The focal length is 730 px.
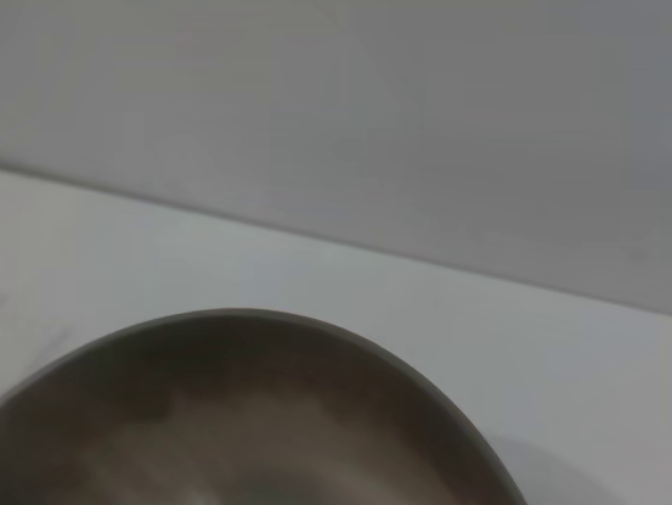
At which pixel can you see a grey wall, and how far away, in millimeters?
(384,102), 380 millimeters

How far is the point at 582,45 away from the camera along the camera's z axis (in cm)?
31.5

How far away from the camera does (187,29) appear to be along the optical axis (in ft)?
1.321

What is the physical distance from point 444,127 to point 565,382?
142 millimetres

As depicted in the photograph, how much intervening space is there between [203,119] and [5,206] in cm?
18.4

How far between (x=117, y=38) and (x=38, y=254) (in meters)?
0.154

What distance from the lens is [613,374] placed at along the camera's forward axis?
36.7cm

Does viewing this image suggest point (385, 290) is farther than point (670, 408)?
Yes

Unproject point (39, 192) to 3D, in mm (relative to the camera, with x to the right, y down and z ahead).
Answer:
(-213, -43, 539)

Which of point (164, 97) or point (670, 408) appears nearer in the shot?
point (670, 408)

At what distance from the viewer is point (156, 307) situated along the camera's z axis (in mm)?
439

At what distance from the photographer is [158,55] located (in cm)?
42.4

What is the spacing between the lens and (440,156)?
388 millimetres

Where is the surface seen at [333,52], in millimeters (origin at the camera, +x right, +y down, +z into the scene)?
(-1, -101, 373)

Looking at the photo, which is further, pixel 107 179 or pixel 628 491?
pixel 107 179

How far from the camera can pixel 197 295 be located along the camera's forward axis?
44.2cm

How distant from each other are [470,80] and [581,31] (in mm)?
57

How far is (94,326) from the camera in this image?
433 millimetres
